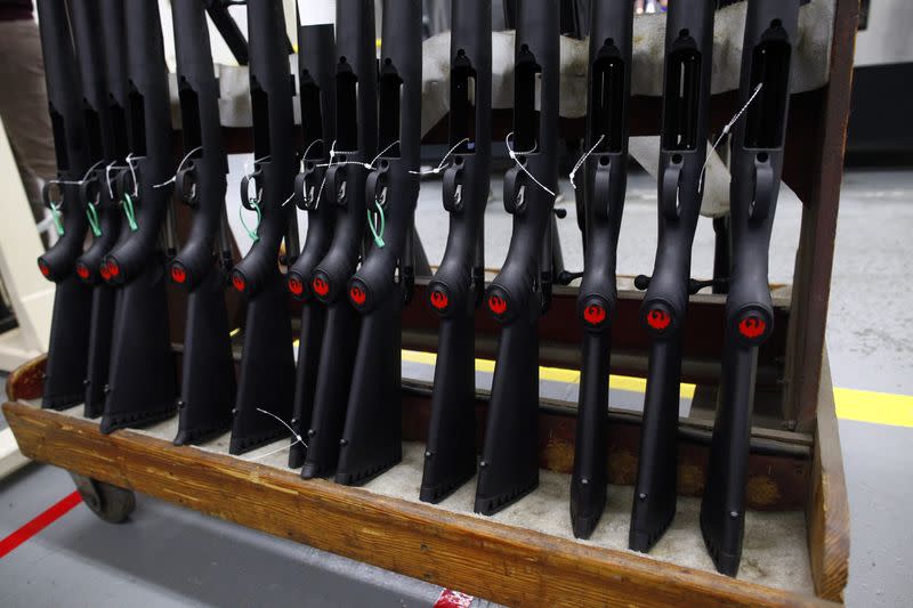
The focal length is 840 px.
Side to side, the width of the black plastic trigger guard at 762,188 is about 0.020 m.
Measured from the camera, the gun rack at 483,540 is 1.013 m away.
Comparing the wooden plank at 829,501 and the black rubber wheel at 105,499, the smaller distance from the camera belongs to the wooden plank.
